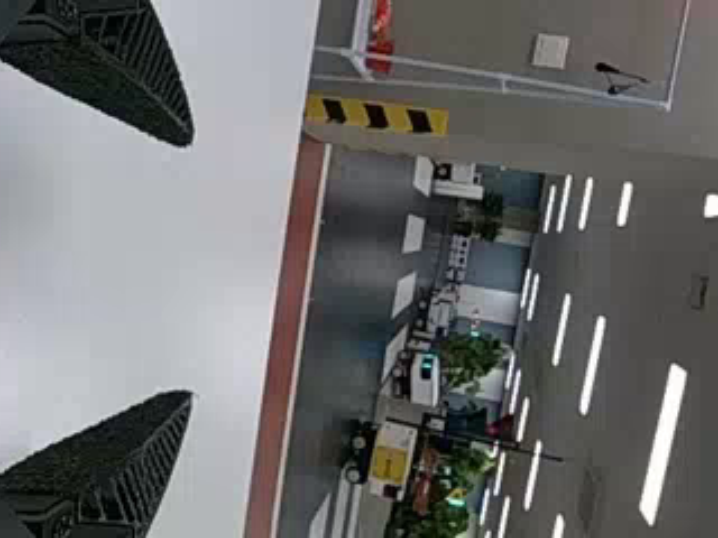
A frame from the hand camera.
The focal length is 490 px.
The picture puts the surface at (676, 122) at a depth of 1.76 meters.
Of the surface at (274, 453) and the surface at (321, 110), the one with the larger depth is the surface at (274, 453).
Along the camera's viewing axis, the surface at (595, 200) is 7.42 meters out.
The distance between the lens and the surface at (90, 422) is 0.31 meters.
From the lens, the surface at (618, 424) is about 4.76 meters away.
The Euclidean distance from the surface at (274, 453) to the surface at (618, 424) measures 3.55 meters.
